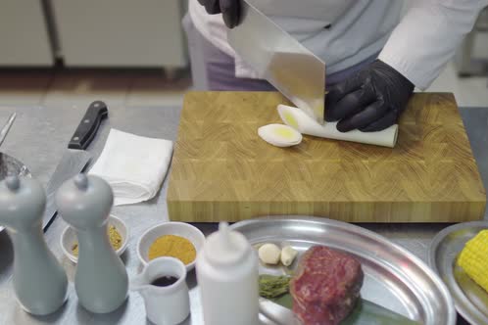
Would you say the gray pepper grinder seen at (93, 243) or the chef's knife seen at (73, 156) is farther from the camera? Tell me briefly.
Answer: The chef's knife is further away.
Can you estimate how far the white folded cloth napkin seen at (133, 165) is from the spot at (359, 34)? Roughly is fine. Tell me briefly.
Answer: Approximately 0.5 meters.
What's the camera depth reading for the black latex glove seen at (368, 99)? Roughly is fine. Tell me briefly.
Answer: That's 1.5 meters.
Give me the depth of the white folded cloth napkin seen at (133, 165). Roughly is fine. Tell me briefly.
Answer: Roughly 1.5 meters.
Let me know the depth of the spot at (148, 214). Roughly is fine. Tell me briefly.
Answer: It's about 1.4 meters away.
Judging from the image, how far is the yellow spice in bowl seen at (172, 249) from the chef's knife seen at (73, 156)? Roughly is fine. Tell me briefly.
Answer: About 0.3 meters, straight-line.
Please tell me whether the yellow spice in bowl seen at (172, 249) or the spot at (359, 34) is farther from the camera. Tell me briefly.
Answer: The spot at (359, 34) is deeper.
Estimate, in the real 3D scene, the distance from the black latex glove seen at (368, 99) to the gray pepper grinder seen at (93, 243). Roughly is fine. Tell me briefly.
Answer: I'd say 0.5 meters.
